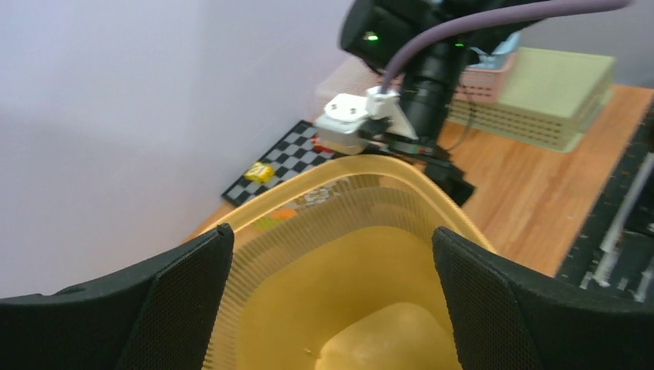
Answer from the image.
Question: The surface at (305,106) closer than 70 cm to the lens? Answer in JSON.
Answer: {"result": false}

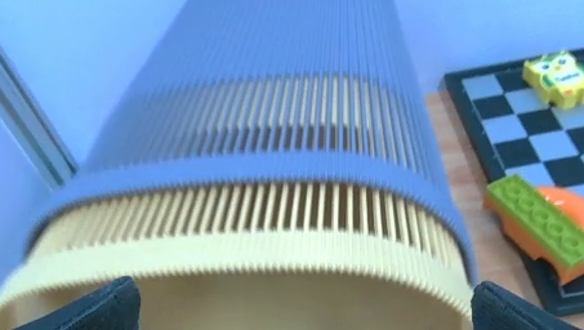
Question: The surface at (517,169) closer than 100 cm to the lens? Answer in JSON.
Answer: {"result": true}

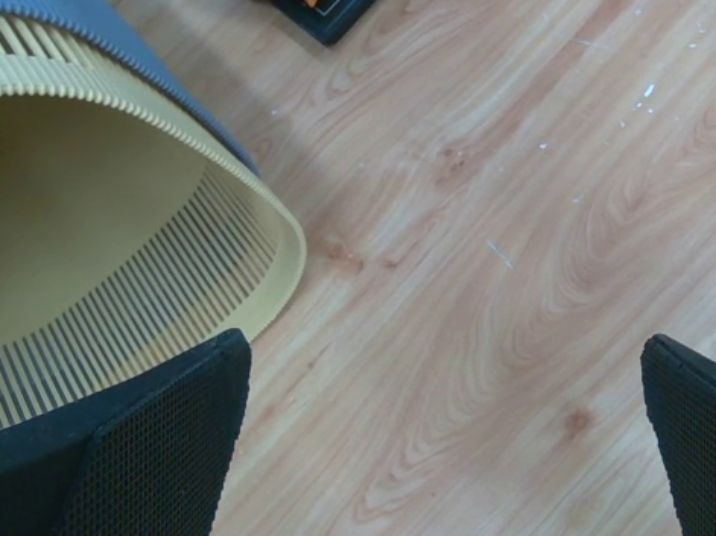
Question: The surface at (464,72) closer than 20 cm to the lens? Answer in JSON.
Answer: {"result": false}

